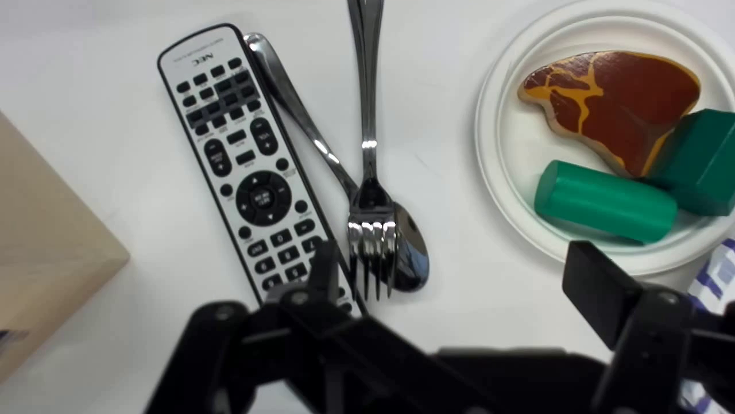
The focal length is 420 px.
What's the distance from my viewpoint to the spot at pixel column 414, row 284, in meters? -> around 0.23 meters
Find the distance between the spoon near column 413, row 253 and the camera. Measure in meters. -> around 0.23 meters
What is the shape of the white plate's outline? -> The plate has a round outline.
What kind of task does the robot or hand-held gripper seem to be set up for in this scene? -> It seems to be set up for picking up or sorting everyday items on a tabletop.
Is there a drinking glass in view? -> No, there isn't.
Can you tell how far the remote near column 262, row 195 is from the camera, in meters? -> around 0.22 meters
